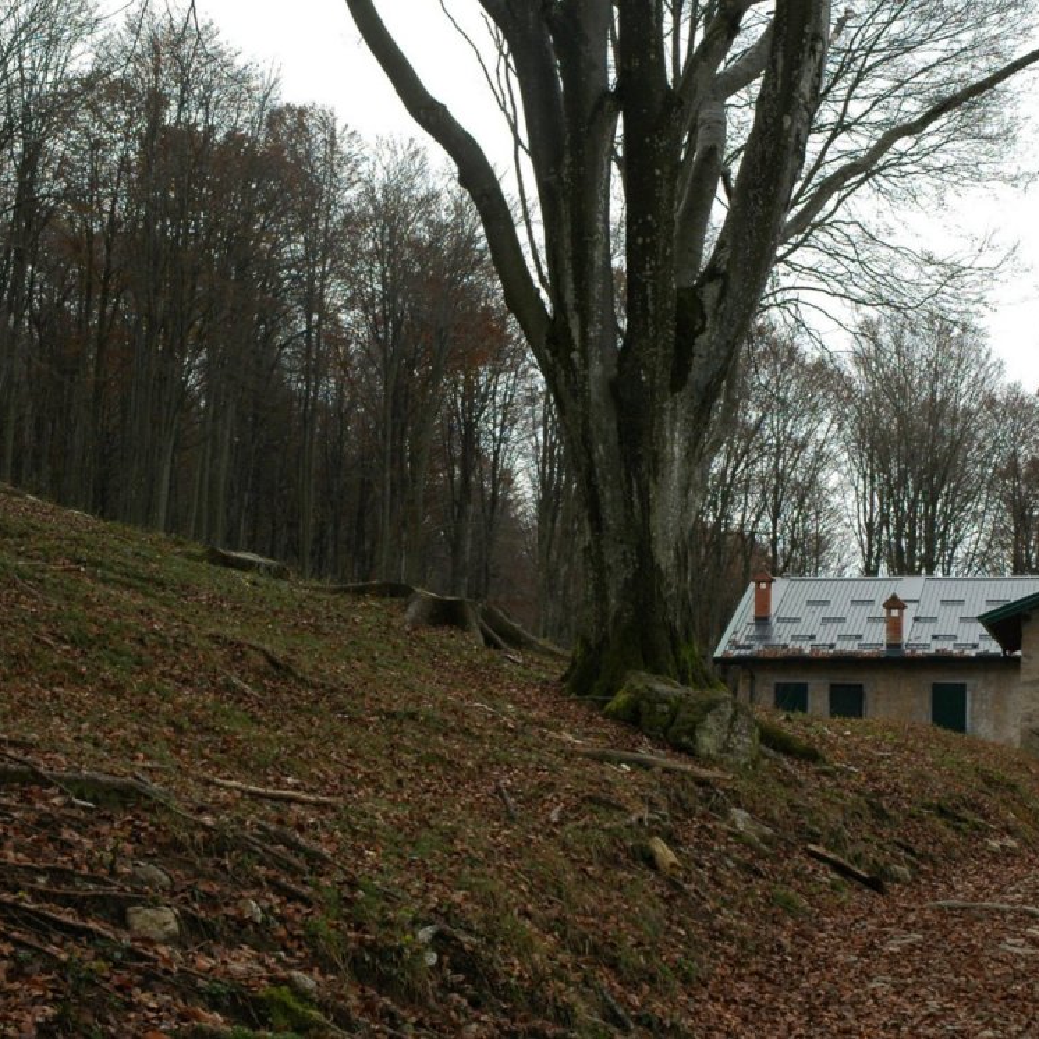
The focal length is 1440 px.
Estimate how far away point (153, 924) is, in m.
5.309
